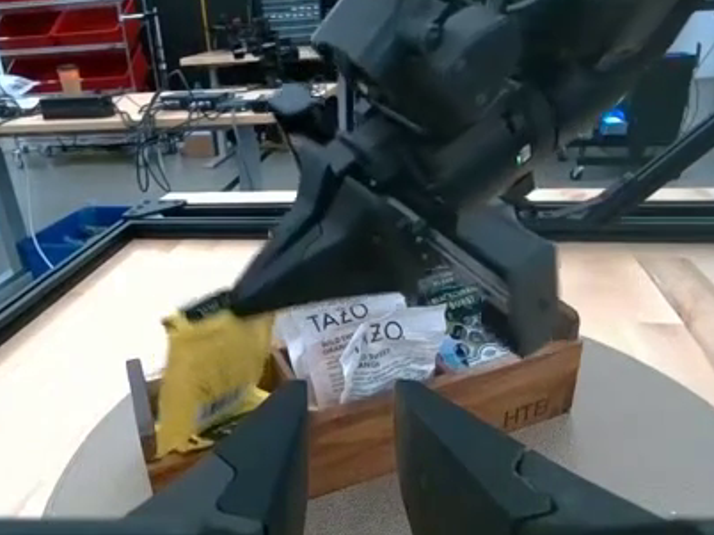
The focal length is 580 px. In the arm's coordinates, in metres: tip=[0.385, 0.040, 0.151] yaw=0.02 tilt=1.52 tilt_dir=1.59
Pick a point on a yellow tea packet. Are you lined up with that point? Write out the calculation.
Yellow tea packet: at (212, 368)
Where the gripper would land if lowered straight down: below the picture
Error right in the picture ≈ -0.052 m
Error up in the picture ≈ 0.133 m
Picture right, in the arm's axes = (cos(yaw), sin(yaw)) = (cos(0.02), sin(0.02)) = (1.000, 0.020)
Picture up, in the arm's axes = (-sin(yaw), cos(yaw)) = (-0.020, 1.000)
Move = error right × picture right + error up × picture up = -0.052 × (1.000, 0.020) + 0.133 × (-0.020, 1.000) = (-0.055, 0.132) m
Goal = tip + move = (0.385, 0.040) + (-0.055, 0.132) = (0.330, 0.172) m
Distance to move = √((-0.055)² + 0.132²) = 0.143 m
Lined up (within 0.02 m)? 0.143 ≥ 0.02, so no
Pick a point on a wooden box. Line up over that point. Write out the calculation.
Wooden box: at (485, 397)
Where the gripper would land if lowered straight down: below the picture
Error right in the picture ≈ 0.085 m
Error up in the picture ≈ 0.175 m
Picture right, in the arm's axes = (cos(yaw), sin(yaw)) = (cos(0.02), sin(0.02)) = (1.000, 0.020)
Picture up, in the arm's axes = (-sin(yaw), cos(yaw)) = (-0.020, 1.000)
Move = error right × picture right + error up × picture up = 0.085 × (1.000, 0.020) + 0.175 × (-0.020, 1.000) = (0.082, 0.177) m
Goal = tip + move = (0.385, 0.040) + (0.082, 0.177) = (0.467, 0.217) m
Distance to move = √(0.082² + 0.177²) = 0.195 m
Lined up to begin with (within 0.02 m)? 0.195 ≥ 0.02, so no
